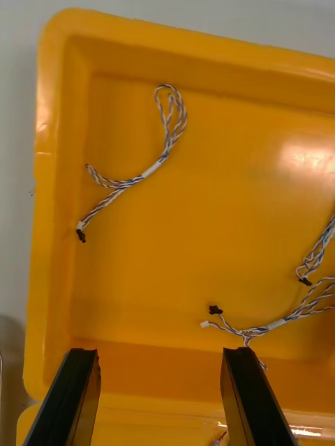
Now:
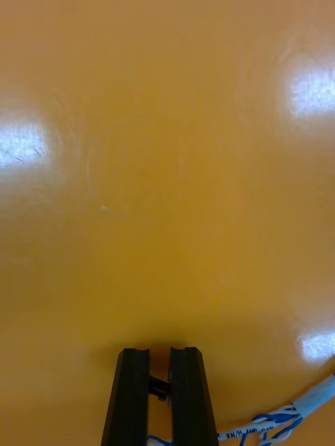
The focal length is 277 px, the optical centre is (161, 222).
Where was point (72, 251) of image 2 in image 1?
[198, 256]
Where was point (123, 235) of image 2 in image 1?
[217, 256]
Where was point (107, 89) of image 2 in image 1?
[230, 211]
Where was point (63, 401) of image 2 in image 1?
[171, 308]
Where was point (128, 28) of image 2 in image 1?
[243, 196]
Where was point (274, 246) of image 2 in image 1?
[262, 272]
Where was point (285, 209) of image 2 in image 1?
[269, 262]
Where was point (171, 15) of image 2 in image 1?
[256, 197]
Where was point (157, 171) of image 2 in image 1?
[235, 239]
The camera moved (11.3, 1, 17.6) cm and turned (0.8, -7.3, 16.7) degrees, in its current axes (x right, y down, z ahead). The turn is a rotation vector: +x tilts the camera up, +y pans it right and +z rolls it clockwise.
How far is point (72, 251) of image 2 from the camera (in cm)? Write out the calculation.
In image 1: (198, 256)
Lens distortion: small
Corrected for the turn = (198, 256) rotated by (-0.8, 7.3, -16.7) degrees = (243, 243)
Shift in x = 243 - 72 = 171 px
Pixels from centre = 243 - 161 = 82 px
Depth = (focal length * move right - pixels from centre * move ahead) / shift = (277 * 11.3 - 82 * 17.6) / 171 = (3130.1 - 1443.2) / 171 = 1686.9 / 171 = 9.9 cm
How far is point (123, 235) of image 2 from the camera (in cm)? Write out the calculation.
In image 1: (217, 256)
Lens distortion: small
Corrected for the turn = (217, 256) rotated by (-0.8, 7.3, -16.7) degrees = (263, 238)
Shift in x = 263 - 123 = 140 px
Pixels from centre = 263 - 161 = 102 px
Depth = (focal length * move right - pixels from centre * move ahead) / shift = (277 * 11.3 - 102 * 17.6) / 140 = (3130.1 - 1795.2) / 140 = 1334.9 / 140 = 9.5 cm
